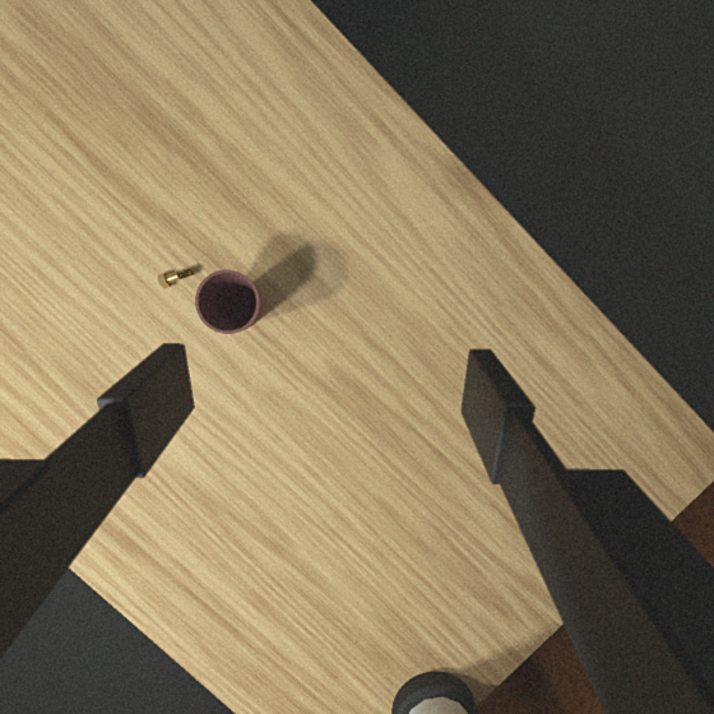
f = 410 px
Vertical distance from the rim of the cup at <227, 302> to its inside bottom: 6.8 centimeters
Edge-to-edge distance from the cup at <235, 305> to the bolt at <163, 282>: 3.9 centimeters
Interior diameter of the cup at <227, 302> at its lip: 4.6 centimeters
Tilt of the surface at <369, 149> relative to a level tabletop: 0°
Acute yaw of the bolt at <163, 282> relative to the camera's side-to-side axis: 19°
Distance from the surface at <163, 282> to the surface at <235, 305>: 6.7 centimeters
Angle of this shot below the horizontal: 85°
